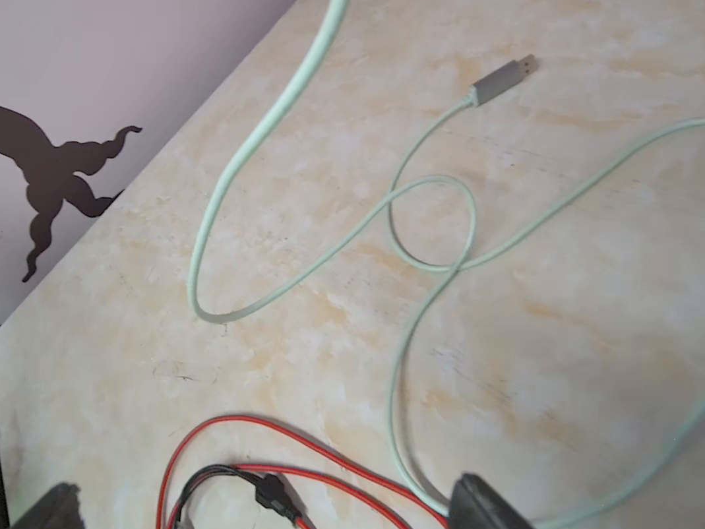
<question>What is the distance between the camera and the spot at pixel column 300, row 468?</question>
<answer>Roughly 26.7 centimeters.</answer>
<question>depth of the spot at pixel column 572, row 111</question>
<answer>That's 33.2 centimeters.</answer>
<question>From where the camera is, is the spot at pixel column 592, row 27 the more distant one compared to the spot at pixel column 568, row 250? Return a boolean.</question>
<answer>true</answer>
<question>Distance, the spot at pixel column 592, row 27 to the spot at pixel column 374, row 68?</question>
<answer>Looks like 17.3 centimeters.</answer>
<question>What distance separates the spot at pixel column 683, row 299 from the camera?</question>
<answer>Estimated at 25.2 centimeters.</answer>
